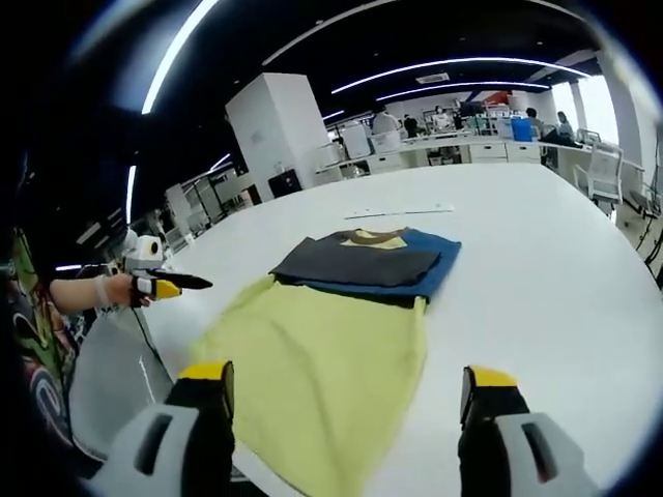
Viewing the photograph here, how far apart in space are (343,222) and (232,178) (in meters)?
5.90

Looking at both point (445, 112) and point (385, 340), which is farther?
point (445, 112)

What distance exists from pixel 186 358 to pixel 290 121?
3104mm

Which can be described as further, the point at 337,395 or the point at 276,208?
the point at 276,208

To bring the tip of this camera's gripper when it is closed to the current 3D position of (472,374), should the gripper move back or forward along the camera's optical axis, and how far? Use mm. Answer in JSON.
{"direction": "back", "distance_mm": 45}

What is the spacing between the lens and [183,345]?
31.7 cm

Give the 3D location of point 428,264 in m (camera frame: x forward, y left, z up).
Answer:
(0.289, -0.117, 0.000)

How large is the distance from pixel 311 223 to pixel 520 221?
0.57 metres

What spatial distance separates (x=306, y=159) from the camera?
2.76 metres

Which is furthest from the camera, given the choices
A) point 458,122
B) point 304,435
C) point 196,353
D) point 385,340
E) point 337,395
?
point 458,122

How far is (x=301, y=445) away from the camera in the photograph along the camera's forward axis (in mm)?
140

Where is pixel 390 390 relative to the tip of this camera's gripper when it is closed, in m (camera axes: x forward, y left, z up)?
(0.040, -0.029, -0.057)

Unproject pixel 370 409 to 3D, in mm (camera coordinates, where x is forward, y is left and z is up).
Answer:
(157, -22, -125)

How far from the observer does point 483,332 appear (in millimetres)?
183

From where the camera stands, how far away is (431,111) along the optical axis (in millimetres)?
4650

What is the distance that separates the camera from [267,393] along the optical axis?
0.20 meters

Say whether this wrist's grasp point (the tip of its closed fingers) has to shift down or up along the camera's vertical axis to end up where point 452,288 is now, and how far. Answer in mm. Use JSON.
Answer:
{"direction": "up", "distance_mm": 25}

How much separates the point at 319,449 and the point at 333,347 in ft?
0.39

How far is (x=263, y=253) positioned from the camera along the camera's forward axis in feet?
1.92

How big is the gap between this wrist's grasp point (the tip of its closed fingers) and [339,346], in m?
0.11

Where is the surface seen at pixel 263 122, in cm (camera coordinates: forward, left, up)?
(243.9, 113.5, 200.2)

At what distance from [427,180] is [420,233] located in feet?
1.51

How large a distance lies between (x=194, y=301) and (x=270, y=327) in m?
0.34

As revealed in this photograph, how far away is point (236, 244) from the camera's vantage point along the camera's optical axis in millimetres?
778

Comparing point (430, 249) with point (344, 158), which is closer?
point (430, 249)

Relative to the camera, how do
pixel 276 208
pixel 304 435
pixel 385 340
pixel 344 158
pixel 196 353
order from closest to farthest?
pixel 304 435 < pixel 385 340 < pixel 196 353 < pixel 276 208 < pixel 344 158

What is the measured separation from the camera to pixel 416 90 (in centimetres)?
441.0
